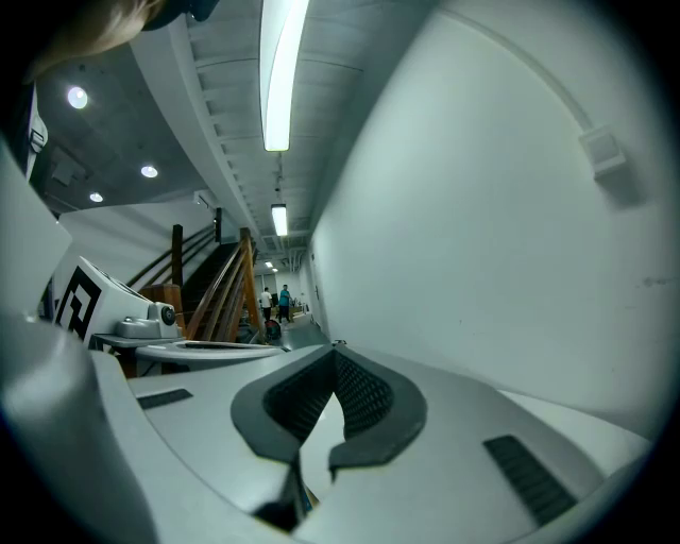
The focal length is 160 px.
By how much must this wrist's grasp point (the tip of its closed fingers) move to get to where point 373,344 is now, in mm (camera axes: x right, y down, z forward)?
(300, 577, 1132)

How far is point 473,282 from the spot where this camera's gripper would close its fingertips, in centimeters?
57.2

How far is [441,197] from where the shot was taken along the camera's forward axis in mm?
517

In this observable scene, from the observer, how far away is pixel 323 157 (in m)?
1.688

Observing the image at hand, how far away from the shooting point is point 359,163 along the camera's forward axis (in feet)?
3.462

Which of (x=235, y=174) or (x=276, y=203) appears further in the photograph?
(x=276, y=203)

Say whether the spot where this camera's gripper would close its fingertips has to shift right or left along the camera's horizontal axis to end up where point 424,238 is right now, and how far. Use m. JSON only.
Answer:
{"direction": "right", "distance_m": 0.380}

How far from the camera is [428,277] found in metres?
0.644

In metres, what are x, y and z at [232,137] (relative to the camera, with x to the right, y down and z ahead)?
(-0.995, -1.234, 1.088)

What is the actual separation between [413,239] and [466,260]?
0.277m

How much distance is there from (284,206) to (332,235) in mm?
807

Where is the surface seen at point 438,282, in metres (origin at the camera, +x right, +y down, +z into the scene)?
(0.410, 0.055, 0.593)

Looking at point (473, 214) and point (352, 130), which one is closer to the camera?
point (473, 214)

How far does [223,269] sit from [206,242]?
3.169 m

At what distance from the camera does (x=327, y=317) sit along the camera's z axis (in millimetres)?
2937

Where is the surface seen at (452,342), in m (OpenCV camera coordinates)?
(0.460, 0.299, 0.534)

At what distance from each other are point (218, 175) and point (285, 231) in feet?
5.561

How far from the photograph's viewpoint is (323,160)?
5.736 feet

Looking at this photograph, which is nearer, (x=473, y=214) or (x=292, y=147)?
(x=473, y=214)

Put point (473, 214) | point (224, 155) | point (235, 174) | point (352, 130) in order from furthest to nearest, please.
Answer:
point (235, 174) → point (224, 155) → point (352, 130) → point (473, 214)

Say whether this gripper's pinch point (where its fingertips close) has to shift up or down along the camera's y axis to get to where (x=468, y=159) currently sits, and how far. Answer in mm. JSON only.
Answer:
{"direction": "up", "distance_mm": 408}

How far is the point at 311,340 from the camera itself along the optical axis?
11.536ft

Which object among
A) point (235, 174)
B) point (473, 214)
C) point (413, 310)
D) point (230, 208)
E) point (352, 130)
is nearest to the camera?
point (473, 214)

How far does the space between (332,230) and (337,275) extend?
579 mm

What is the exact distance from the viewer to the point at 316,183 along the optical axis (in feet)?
7.195

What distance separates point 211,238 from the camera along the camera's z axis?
3.926 m

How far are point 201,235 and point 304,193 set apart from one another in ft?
10.404
